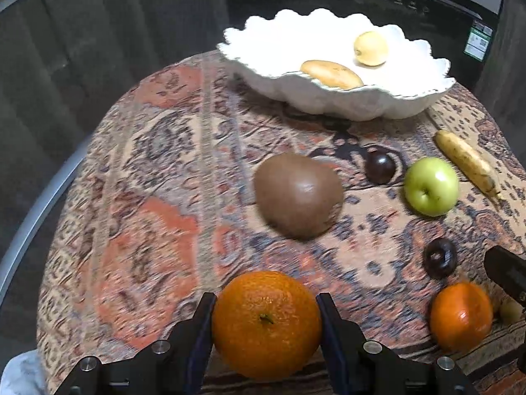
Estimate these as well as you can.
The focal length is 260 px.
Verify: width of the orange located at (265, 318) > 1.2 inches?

Yes.

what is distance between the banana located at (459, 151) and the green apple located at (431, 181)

Looks like 3.6 inches.

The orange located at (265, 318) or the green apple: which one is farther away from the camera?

The green apple is the more distant one.

